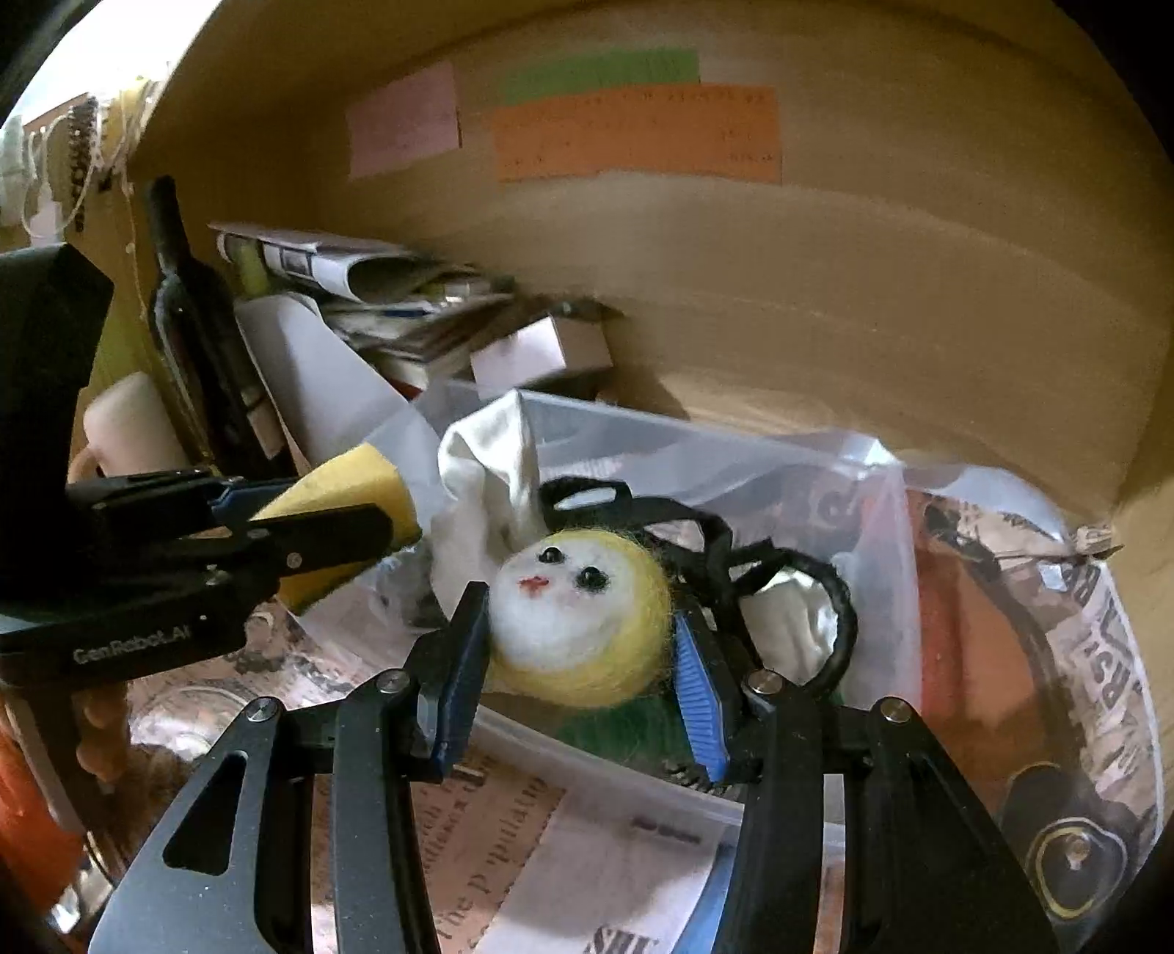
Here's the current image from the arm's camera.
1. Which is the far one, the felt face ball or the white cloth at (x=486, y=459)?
The white cloth
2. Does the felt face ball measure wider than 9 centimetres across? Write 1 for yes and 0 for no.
0
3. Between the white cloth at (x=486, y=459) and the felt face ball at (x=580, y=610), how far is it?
~8.3 centimetres
